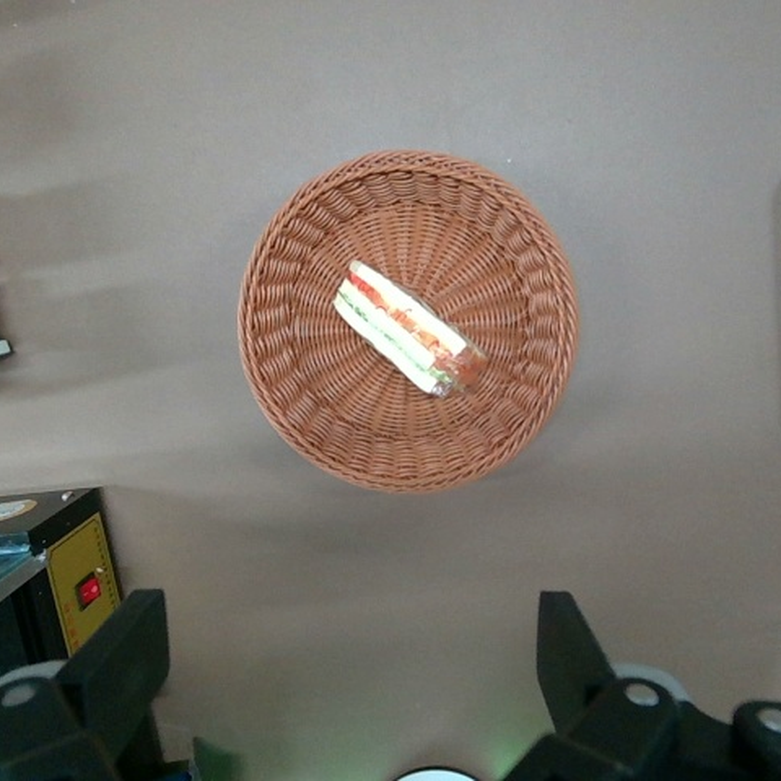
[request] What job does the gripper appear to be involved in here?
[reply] Possibly picking or placing food with a basket
[request] Must the jaws be moved left so they line up with the sandwich seen at <404, 331>?
[reply] no
[request] Per the end effector's camera, does it need to go up or down to point at the sandwich seen at <404, 331>?
[reply] up
[request] From the tips of the fingers, how far forward along the approach axis is the round reddish-brown basket seen at <303, 409>? No need to be exact.
[reply] around 43 centimeters
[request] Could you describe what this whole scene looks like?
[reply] A round, reddish-brown woven basket sits on a plain grey surface with a wrapped, sandwich-like item inside it. Black gripper parts reach in from the bottom corners, and a black and yellow device with a red switch is at the lower left.
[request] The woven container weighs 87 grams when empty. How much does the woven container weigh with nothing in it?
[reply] 87 grams
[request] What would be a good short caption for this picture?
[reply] Wrapped food item in a woven basket
[request] Would you need to slide right to line up with the round reddish-brown basket seen at <303, 409>?
[reply] no
